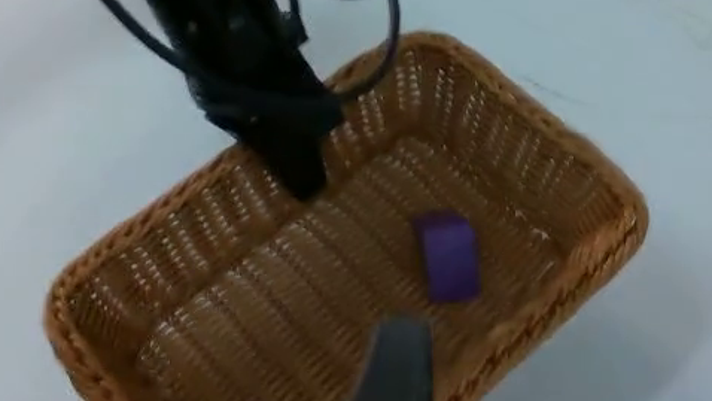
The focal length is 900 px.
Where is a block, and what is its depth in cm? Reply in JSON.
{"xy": [450, 255], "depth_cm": 54.4}
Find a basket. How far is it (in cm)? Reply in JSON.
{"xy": [615, 199], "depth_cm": 52.6}
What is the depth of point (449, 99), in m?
0.60
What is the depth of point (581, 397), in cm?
52.8
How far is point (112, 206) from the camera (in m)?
0.61
